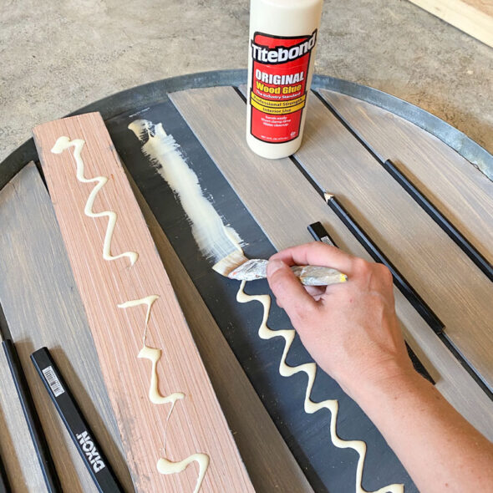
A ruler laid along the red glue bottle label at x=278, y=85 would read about 9.9 cm.
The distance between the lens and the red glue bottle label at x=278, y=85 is 64.5 cm.
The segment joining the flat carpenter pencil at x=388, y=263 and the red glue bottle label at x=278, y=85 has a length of 19.4 cm.
